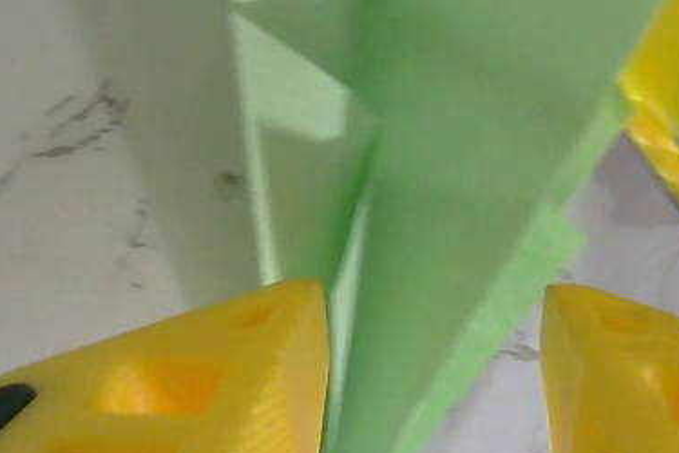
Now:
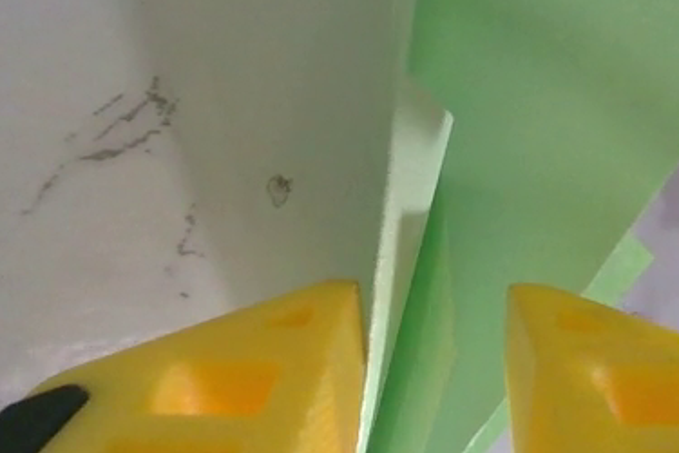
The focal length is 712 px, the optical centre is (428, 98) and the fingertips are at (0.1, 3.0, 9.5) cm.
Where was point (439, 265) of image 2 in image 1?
[382, 259]
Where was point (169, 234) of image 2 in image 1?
[121, 227]
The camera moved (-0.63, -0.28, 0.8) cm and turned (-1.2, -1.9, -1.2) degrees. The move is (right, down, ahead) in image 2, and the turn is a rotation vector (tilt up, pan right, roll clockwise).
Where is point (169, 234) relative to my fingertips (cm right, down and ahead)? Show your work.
In image 1: (121, 227)
Lens distortion: small
With the camera's turn undone = (121, 227) rotated by (1.2, 1.9, 1.2) degrees = (147, 204)
Disparity in y = 204 - 234 = -30 px
Pixels from centre = 204 - 98 = 106 px
Depth = (focal length * move down - pixels from centre * move ahead) / disparity = (712 * (-0.28) - 106 * 0.8) / (-30) = (-199.36 - 84.8) / (-30) = -284.16 / (-30) = 9.5 cm
Right of the camera = (x - centre x) * depth / focal length = (169 - 428) * 9.5 / 712 = -3.5 cm
Down from the camera = (y - centre y) * depth / focal length = (234 - 98) * 9.5 / 712 = 1.8 cm
From the fingertips = (right, down, depth) - fingertips = (-3.5, 1.8, 9.5) - (0.1, 3.0, 9.5) = (-3.6, -1.2, 0.0) cm
Between the fingers? maybe
